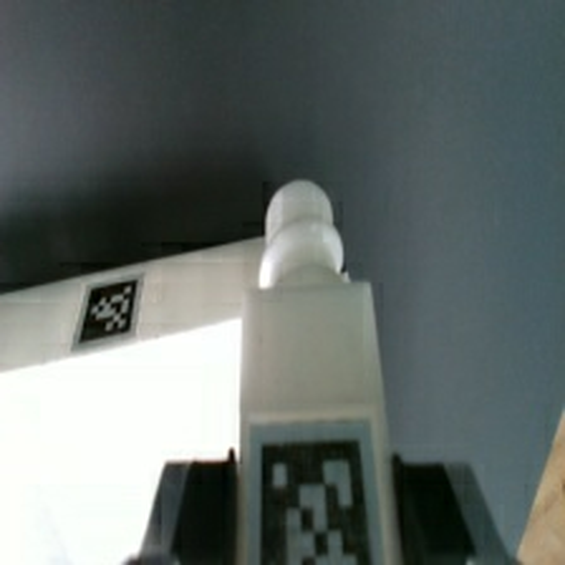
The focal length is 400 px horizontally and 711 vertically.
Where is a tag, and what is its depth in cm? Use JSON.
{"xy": [109, 306], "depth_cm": 16.5}
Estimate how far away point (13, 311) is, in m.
0.166
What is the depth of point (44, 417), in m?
0.197
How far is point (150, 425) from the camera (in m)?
0.208
